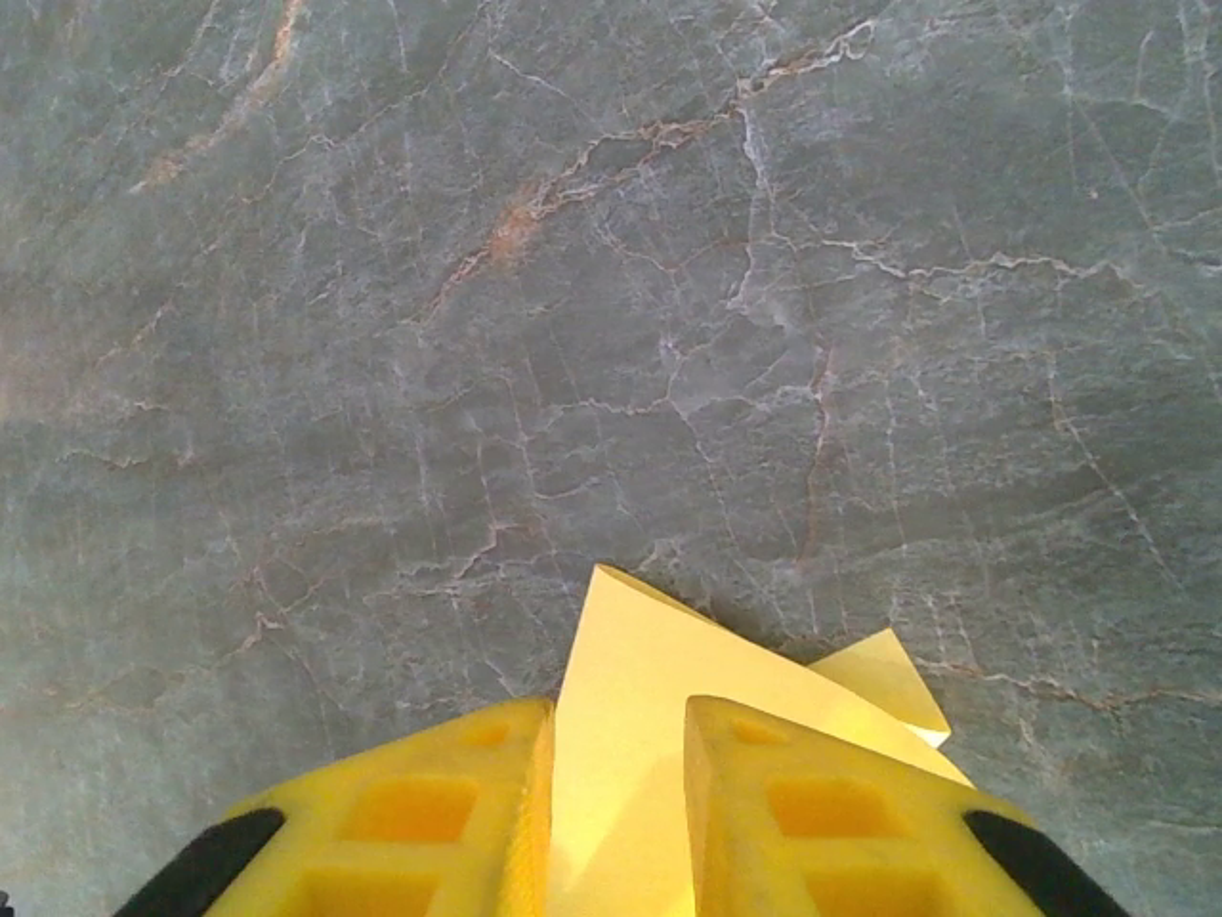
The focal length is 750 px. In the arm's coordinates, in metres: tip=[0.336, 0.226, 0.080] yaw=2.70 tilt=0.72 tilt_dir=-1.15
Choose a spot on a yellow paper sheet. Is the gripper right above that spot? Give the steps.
Yellow paper sheet: pixel (646, 654)
Going straight down, the gripper lands at: (797, 630)
Offset right in the image ≈ -0.032 m
Offset up in the image ≈ -0.009 m
Image right, in the arm's axes = (cos(yaw), sin(yaw)) = (cos(2.70), sin(2.70)) = (-0.904, 0.427)
Image up, in the arm's axes = (-sin(yaw), cos(yaw)) = (-0.427, -0.904)
Move = offset right × image right + offset up × image up = -0.032 × (-0.904, 0.427) + (-0.009) × (-0.427, -0.904) = (0.033, -0.006) m
Goal = tip + move = (0.336, 0.226) + (0.033, -0.006) = (0.369, 0.220) m
Distance to move = √(0.033² + (-0.006)²) = 0.034 m
Lined up (within 0.02 m)? 0.034 ≥ 0.02, so no
